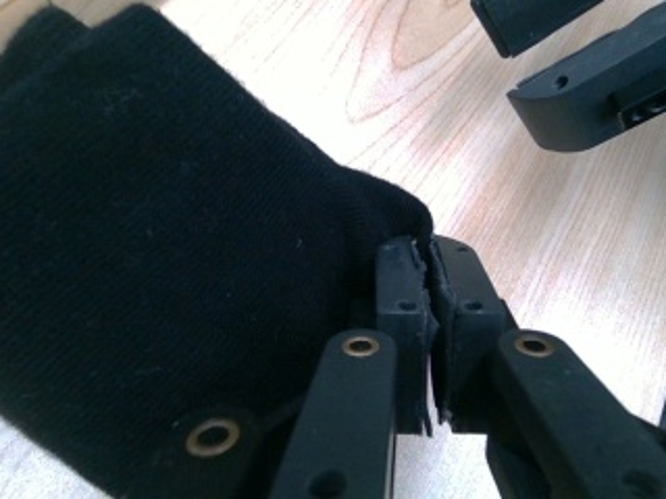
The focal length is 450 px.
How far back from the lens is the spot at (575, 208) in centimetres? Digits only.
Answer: 14.9
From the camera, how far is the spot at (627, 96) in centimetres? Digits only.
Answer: 8.9
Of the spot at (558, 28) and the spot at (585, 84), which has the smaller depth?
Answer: spot at (585, 84)
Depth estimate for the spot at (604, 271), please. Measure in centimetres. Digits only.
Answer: 14.4
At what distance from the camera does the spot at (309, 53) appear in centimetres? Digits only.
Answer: 14.6
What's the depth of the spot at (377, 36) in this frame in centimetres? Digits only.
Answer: 15.4
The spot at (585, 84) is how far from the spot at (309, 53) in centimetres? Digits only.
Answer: 8.8
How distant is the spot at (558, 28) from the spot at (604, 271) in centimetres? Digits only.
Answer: 7.9
